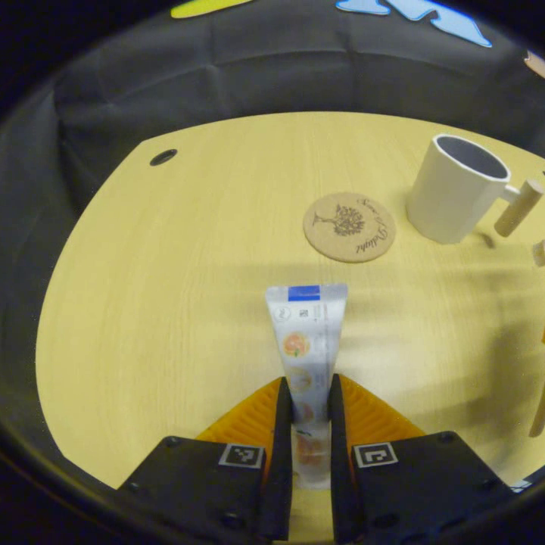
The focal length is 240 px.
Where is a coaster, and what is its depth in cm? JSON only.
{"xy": [348, 222], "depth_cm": 24.2}
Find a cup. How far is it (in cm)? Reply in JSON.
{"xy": [462, 175], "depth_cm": 15.1}
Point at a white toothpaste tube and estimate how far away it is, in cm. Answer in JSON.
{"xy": [307, 307], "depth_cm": 9.9}
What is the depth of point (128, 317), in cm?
20.0
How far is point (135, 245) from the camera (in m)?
0.25
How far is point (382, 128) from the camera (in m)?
0.38
